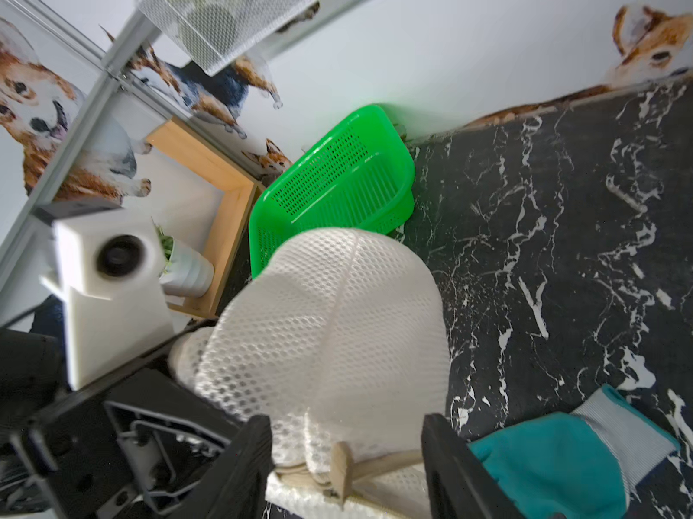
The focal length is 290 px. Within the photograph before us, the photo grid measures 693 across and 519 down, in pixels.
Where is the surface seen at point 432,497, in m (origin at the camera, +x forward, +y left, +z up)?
(0.084, -0.025, -0.065)

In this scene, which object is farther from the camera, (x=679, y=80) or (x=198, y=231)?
(x=198, y=231)

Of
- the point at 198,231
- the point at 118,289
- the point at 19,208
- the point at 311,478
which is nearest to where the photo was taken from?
the point at 311,478

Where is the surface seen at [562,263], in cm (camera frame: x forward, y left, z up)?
(38.4, -28.6, -0.5)

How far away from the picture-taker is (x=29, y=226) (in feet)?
1.904

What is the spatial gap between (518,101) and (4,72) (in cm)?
96.1

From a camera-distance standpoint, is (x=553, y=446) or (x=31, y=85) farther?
(x=31, y=85)

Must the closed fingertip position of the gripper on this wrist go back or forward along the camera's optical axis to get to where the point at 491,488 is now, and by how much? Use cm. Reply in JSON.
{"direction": "back", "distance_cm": 3.2}

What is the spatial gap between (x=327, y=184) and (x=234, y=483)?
2.201 feet

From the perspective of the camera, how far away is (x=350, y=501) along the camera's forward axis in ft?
0.388

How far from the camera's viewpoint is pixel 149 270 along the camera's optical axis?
0.158 m

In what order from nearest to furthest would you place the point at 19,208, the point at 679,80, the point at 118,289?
1. the point at 118,289
2. the point at 679,80
3. the point at 19,208

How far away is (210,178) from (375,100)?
20.43 inches

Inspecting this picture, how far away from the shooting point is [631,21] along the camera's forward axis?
0.376m

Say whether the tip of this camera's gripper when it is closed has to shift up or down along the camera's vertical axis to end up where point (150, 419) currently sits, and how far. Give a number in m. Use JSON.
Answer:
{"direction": "down", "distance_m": 0.019}

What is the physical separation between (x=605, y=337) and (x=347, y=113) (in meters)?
0.570

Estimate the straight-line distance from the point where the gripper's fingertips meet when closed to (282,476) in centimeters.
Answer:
5.6

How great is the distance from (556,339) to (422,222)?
26.5cm

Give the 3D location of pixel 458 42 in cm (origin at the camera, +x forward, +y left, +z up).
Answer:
(45.1, -17.2, 31.2)

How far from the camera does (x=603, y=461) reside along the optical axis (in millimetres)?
291

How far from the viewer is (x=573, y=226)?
1.287ft

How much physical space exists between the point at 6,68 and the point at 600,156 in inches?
41.18

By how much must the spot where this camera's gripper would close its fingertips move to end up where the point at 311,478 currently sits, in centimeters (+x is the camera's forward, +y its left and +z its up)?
(2.9, 1.6, -3.6)

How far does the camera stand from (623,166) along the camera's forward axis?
386 millimetres

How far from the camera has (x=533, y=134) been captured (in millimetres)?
474

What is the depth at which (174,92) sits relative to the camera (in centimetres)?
72.5
